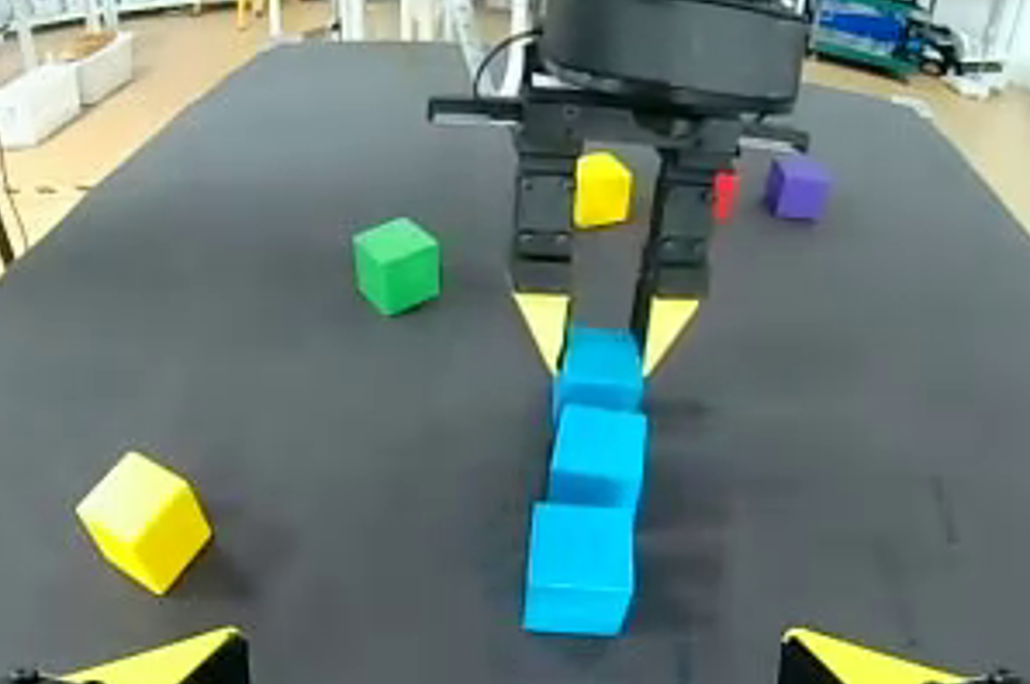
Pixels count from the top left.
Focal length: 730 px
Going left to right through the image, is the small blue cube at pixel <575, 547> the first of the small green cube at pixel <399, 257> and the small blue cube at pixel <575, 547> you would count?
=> no
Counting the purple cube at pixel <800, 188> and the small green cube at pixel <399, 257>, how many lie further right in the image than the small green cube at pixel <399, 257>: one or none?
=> one
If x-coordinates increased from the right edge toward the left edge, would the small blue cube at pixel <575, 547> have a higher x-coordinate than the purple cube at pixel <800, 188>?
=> yes
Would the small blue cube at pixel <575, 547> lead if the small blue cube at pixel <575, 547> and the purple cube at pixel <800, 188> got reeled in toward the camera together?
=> yes
